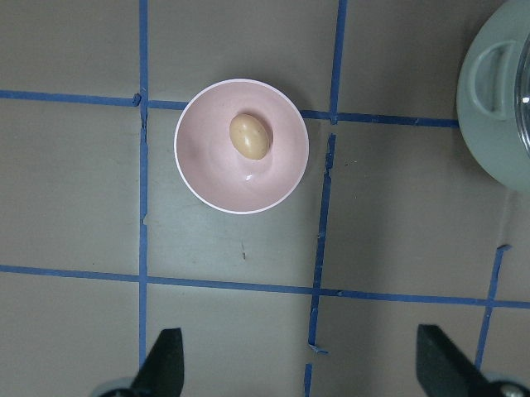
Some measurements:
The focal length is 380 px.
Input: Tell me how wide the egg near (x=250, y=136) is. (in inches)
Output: About 2.2 inches
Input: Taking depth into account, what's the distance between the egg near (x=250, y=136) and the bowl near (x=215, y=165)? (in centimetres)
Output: About 6.8 centimetres
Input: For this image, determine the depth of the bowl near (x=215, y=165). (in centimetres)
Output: About 48.4 centimetres
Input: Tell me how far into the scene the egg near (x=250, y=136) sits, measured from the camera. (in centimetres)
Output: About 44.5 centimetres
